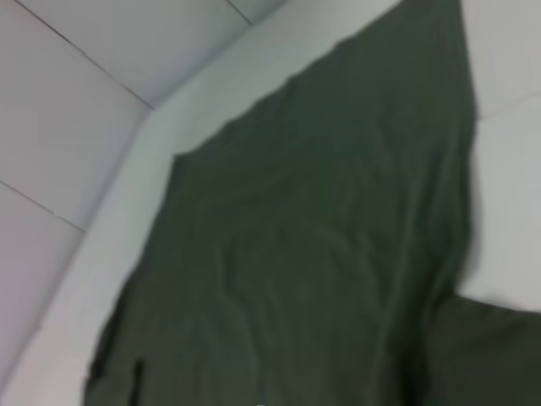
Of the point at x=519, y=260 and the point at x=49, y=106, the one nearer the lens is the point at x=519, y=260.
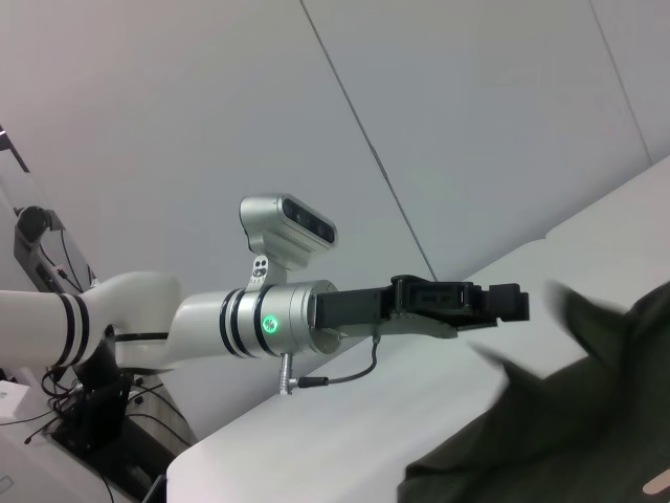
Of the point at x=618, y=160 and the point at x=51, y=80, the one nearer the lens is the point at x=51, y=80.
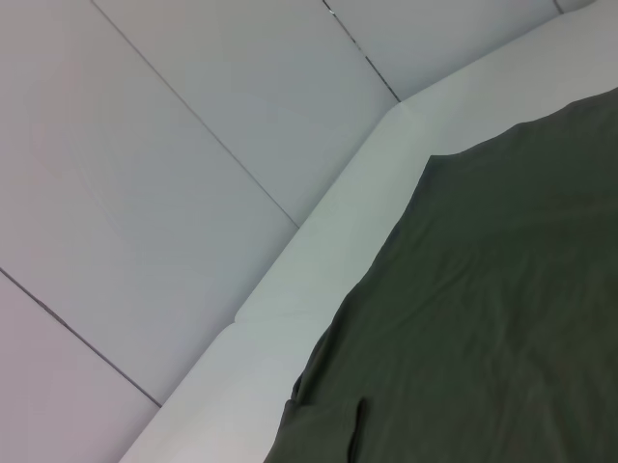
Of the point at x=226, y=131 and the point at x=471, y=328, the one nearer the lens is the point at x=471, y=328.
